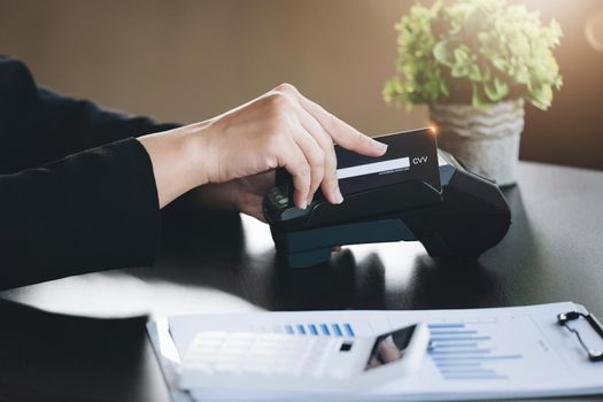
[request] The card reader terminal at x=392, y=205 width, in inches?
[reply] approx. 2.9 in
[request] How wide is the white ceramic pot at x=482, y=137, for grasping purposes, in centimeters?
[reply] approx. 8.7 cm
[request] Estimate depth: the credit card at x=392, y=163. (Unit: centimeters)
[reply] approx. 94.7 cm
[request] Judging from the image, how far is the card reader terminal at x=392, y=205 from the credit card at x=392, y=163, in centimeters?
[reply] approx. 3.2 cm
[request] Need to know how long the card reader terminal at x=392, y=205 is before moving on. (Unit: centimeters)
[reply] approx. 16.9 cm
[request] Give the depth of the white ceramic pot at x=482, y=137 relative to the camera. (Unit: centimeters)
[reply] approx. 117.3 cm
